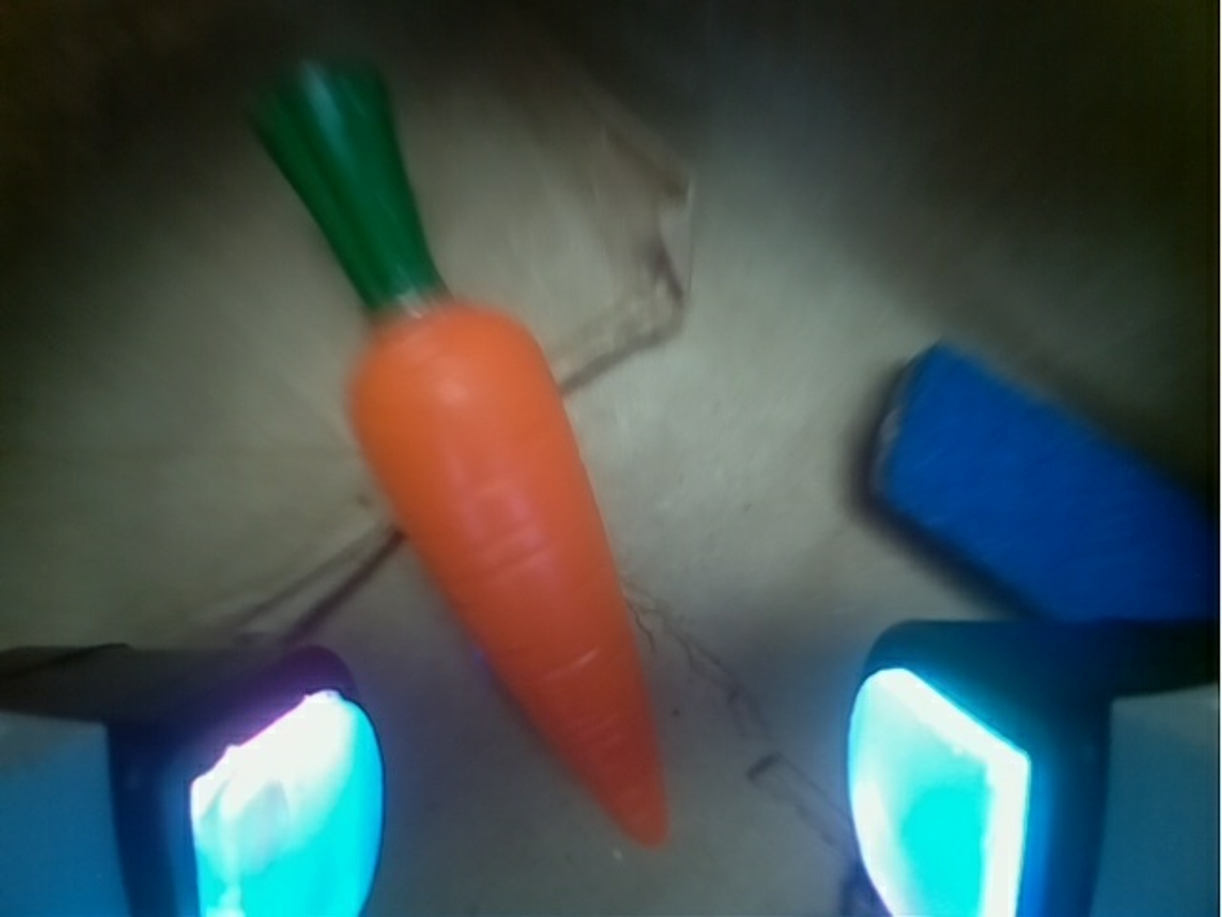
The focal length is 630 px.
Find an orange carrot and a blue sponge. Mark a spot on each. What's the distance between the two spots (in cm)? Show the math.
Orange carrot: at (461, 421), depth ≈ 7.9 cm
Blue sponge: at (1041, 505), depth ≈ 9.5 cm
Gap in the image plane ≈ 8.8 cm
Depth gap = 9.5 - 7.9 = 1.6 cm
Straight-line distance = sqrt(gap in the image plane^2 + depth gap^2) = sqrt(8.8^2 + 1.6^2) = 8.9 cm
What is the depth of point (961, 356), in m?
0.099
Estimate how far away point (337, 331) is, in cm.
10.8
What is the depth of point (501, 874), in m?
0.107
